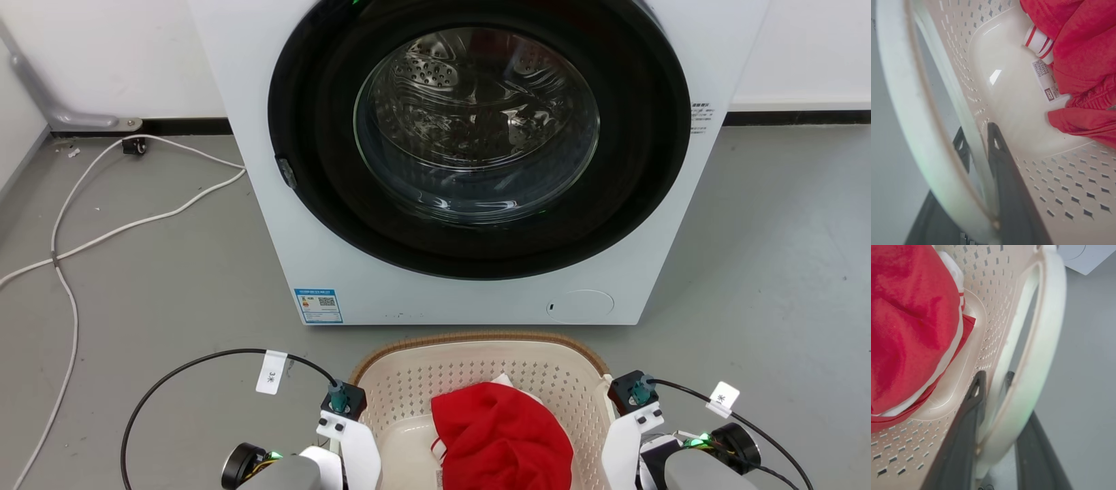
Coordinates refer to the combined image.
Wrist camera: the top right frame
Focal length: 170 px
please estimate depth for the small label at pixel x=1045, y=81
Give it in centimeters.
24.6 cm.
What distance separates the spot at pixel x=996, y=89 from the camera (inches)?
10.1 in.
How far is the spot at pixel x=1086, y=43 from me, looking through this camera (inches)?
7.4 in.
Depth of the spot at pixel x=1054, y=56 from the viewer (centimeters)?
21.2 cm.
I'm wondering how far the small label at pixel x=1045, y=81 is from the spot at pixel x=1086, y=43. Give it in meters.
0.071 m.
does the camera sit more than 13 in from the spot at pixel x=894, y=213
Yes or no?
Yes.
